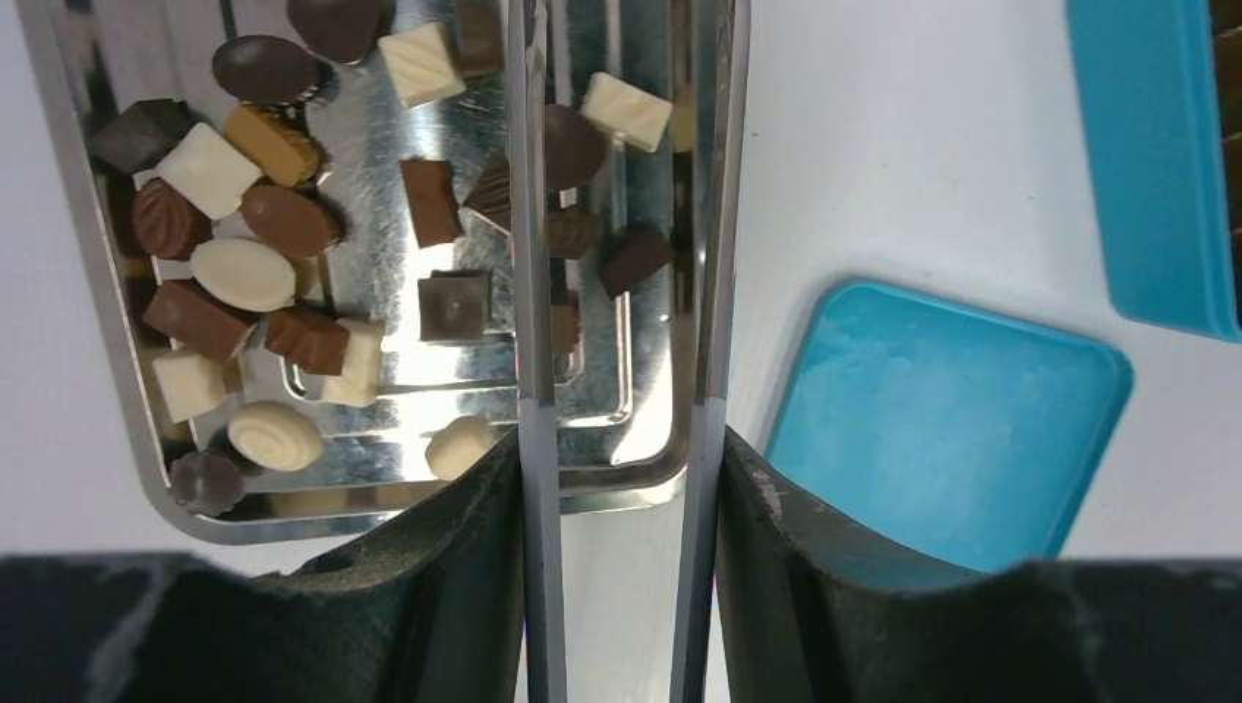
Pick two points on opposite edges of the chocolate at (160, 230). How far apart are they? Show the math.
Actual size ≈ 2.7 cm
Edges: (144, 249), (187, 199)
Size in pixels = √((187 − 144)² + (249 − 199)²) = 66 px
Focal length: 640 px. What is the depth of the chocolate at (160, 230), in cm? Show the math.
Depth = focal length × actual size ÷ size in pixels = 640 × 2.7 ÷ 66 = 26.2 cm
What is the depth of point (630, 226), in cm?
28.4
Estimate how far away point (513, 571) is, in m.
0.10
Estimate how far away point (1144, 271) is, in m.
0.30
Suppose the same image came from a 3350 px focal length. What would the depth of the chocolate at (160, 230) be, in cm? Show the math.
Depth = focal length × actual size ÷ size in pixels = 3350 × 2.7 ÷ 66 = 137.0 cm
